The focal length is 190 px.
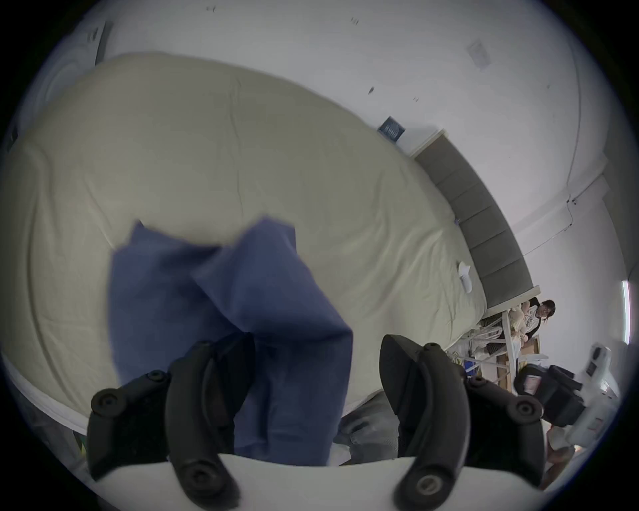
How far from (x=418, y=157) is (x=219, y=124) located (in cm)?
132.9

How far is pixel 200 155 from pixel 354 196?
0.305m

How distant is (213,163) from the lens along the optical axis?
22.5cm

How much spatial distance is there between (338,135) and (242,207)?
461mm

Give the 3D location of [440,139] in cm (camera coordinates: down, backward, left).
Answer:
(-81.7, -97.4, -84.1)

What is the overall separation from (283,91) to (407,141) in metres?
1.018

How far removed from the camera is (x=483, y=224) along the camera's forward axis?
0.747m

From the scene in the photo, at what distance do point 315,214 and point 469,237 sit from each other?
0.963 m

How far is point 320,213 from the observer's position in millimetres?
304

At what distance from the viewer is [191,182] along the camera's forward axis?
0.643 feet

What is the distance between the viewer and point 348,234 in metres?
0.324

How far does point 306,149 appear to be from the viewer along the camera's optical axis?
373 millimetres

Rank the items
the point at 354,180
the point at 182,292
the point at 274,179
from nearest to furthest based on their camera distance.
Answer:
1. the point at 182,292
2. the point at 274,179
3. the point at 354,180

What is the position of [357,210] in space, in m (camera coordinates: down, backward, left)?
(-0.093, -0.372, -0.076)

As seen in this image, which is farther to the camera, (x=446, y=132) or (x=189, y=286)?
(x=446, y=132)

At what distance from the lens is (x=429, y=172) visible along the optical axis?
3.439 ft

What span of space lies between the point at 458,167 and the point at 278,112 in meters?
1.092

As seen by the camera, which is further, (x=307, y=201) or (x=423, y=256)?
(x=423, y=256)

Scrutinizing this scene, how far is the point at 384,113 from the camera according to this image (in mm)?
922

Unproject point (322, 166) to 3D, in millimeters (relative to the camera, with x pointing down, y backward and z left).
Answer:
(-191, -375, -7)

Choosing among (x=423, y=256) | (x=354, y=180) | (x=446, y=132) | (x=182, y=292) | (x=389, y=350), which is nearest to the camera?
(x=389, y=350)

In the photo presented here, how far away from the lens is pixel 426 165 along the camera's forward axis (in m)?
1.069

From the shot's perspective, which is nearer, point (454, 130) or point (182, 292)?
point (182, 292)
